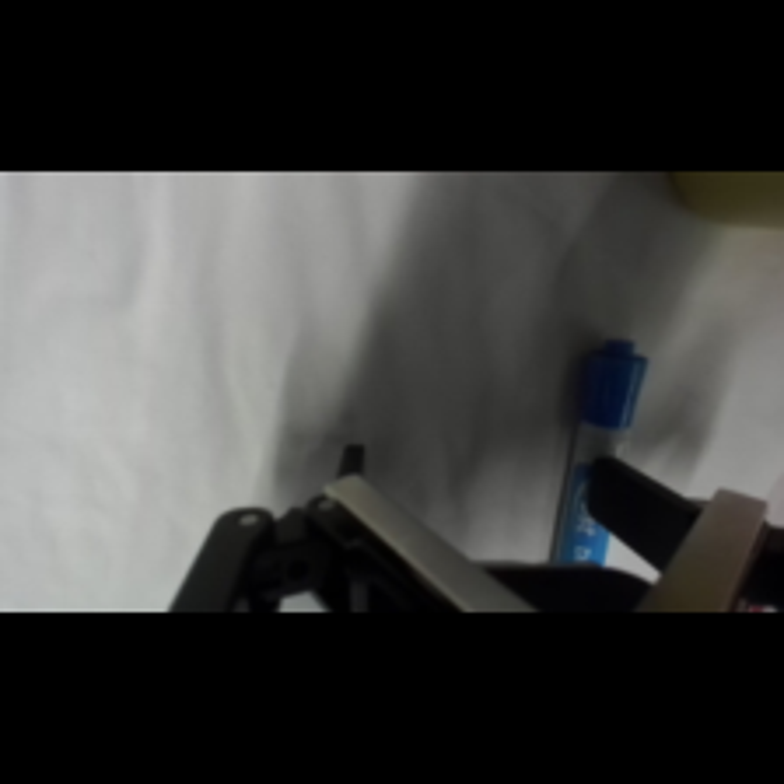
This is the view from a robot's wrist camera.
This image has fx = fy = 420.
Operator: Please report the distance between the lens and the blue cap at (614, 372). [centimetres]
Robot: 14 centimetres
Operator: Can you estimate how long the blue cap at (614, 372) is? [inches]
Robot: 1 inch
